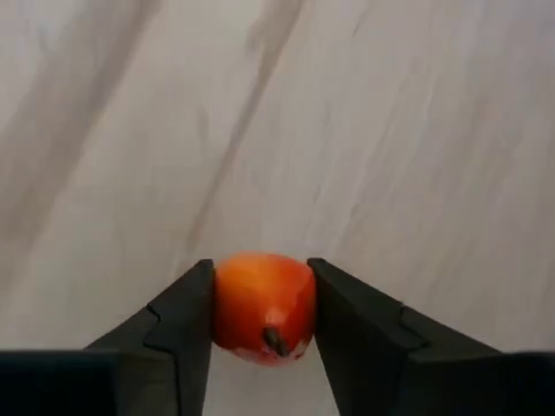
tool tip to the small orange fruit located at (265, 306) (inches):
1.0
